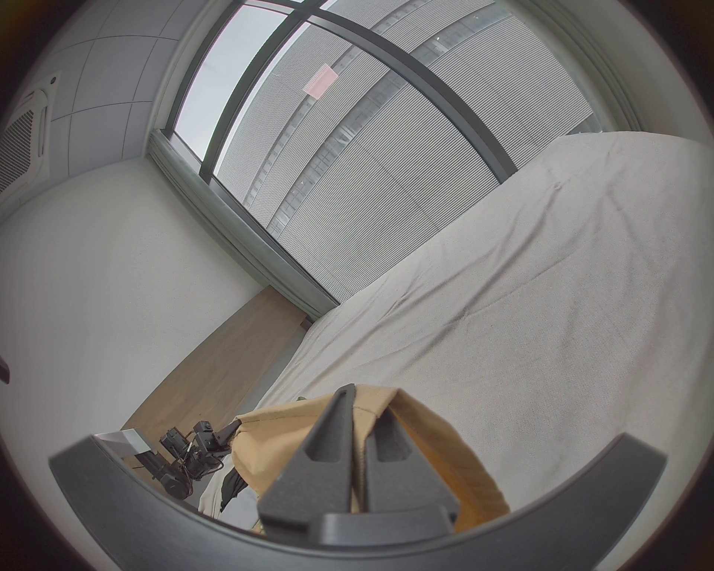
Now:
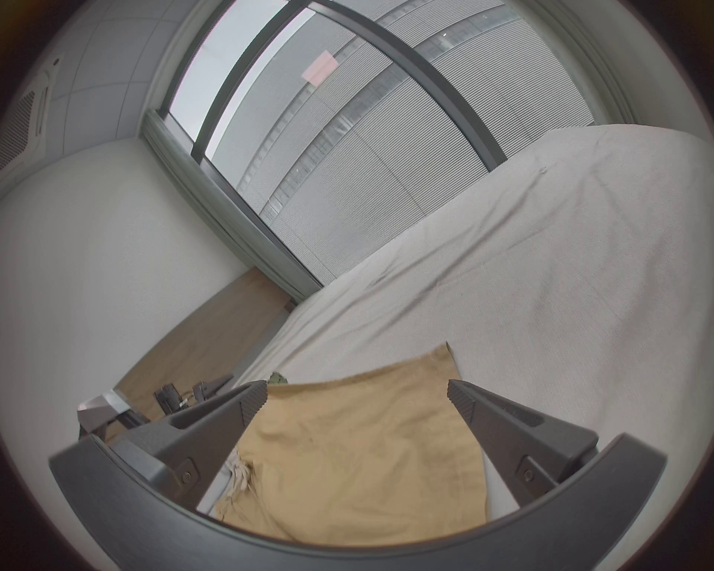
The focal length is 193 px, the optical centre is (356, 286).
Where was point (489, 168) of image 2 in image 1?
[498, 178]
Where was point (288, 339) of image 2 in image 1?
[309, 360]
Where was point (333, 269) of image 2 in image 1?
[346, 284]
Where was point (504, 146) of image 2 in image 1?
[511, 152]
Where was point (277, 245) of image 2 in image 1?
[291, 264]
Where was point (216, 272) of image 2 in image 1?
[231, 292]
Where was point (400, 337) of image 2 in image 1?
[434, 369]
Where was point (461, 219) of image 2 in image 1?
[480, 239]
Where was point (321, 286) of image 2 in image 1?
[337, 303]
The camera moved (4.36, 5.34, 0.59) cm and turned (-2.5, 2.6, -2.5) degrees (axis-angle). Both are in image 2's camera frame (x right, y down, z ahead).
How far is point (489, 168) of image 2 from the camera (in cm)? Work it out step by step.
Same point in image 1: (498, 178)
Lens distortion: too large to triangulate
Depth by eye ≈ 76.8 cm
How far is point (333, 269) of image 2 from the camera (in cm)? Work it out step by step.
Same point in image 1: (346, 284)
Lens distortion: small
With the camera's turn undone = (346, 284) rotated by (2.5, -2.6, 2.5) degrees = (337, 275)
Parallax in y = 275 - 269 = 6 px, too small to triangulate
Depth by eye ≈ 136.1 cm
